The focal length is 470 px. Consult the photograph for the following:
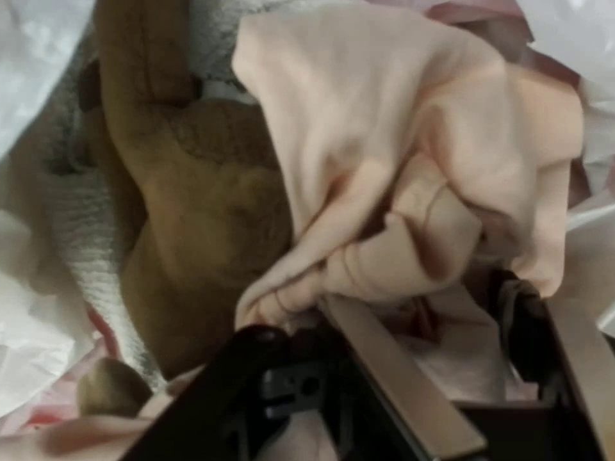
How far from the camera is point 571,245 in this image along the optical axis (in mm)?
161

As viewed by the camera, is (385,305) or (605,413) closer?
(605,413)

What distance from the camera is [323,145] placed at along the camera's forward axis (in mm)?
118

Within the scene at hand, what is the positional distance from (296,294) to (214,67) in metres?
0.08

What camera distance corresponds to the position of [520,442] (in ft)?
0.27

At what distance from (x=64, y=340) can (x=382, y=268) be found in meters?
0.13

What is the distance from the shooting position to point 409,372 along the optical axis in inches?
3.64

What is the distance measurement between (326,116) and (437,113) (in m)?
0.03

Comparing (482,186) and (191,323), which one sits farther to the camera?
(191,323)

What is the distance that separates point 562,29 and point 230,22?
0.10 m

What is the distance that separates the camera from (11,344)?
17.2 centimetres

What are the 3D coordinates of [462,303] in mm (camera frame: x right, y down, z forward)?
(44, 21, 130)

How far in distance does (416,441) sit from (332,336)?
0.05 m

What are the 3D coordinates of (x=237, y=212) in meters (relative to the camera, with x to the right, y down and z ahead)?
(-0.020, -0.005, 0.134)

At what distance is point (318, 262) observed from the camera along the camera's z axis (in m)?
0.12

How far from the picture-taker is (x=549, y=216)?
5.80 inches

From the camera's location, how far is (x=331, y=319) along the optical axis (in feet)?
0.39

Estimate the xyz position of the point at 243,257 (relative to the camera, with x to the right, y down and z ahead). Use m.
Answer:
(-0.018, 0.008, 0.134)

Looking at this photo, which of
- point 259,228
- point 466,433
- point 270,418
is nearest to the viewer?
point 466,433

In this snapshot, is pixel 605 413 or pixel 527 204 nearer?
pixel 605 413

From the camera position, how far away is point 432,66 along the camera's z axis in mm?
120

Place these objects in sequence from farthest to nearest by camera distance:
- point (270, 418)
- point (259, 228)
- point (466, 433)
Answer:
point (259, 228) > point (270, 418) > point (466, 433)

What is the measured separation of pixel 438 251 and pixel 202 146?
73 mm
